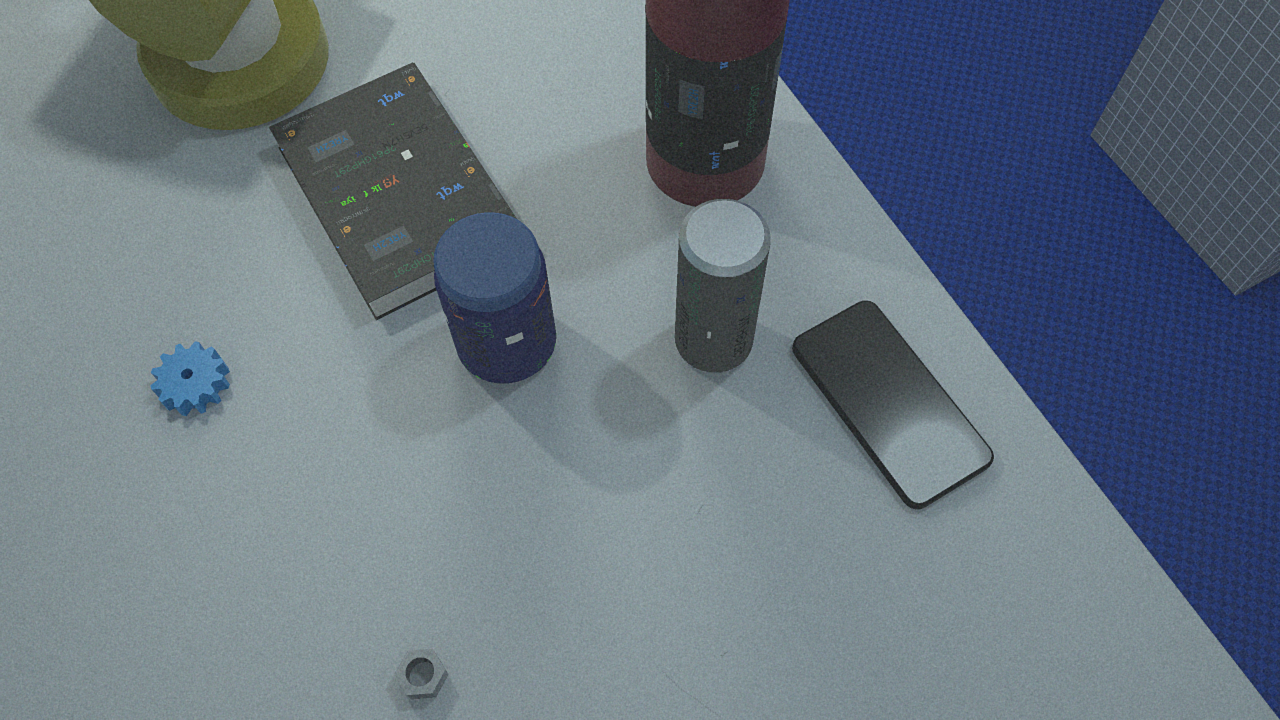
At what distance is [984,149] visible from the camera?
6.448 feet

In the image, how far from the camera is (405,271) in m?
0.785

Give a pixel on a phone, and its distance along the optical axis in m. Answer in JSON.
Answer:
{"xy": [892, 404], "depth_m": 0.757}

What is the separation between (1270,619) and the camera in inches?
63.22

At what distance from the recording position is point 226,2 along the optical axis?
2.519ft

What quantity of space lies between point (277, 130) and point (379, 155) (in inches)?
3.12

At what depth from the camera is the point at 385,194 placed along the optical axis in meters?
0.813

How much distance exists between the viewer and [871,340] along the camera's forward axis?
2.552 feet

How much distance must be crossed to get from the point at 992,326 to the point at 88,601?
143.1cm

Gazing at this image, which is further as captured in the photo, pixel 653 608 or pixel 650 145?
pixel 650 145

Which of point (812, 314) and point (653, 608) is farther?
point (812, 314)

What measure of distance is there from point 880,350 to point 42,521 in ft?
1.806

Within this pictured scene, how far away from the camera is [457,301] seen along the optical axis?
2.244 ft

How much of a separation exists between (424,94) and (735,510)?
0.382m

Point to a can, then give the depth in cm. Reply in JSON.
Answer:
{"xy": [719, 283], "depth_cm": 66.7}

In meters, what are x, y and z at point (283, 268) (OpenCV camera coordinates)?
(-0.251, -0.064, 0.816)

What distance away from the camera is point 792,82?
203.2 cm

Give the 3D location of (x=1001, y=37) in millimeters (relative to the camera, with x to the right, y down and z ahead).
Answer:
(646, -576, 2075)

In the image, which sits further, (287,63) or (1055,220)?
(1055,220)
